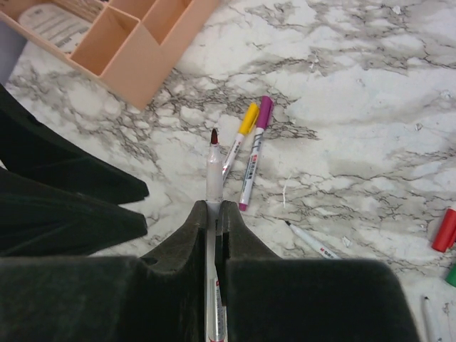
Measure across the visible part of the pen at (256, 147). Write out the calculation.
Actual size ≈ 13.9 cm
Edge pixels: (243, 210), (268, 97)
Apparent size = √((268 - 243)² + (210 - 97)²) = 116 px
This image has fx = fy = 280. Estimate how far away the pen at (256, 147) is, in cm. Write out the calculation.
Distance = focal length × actual size / apparent size = 280 × 13.9 / 116 = 33.6 cm
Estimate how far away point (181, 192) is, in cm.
35.2
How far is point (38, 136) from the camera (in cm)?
15.8
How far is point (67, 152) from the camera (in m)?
0.17
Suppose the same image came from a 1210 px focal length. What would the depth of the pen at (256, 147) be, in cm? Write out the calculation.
Distance = focal length × actual size / apparent size = 1210 × 13.9 / 116 = 145.0 cm
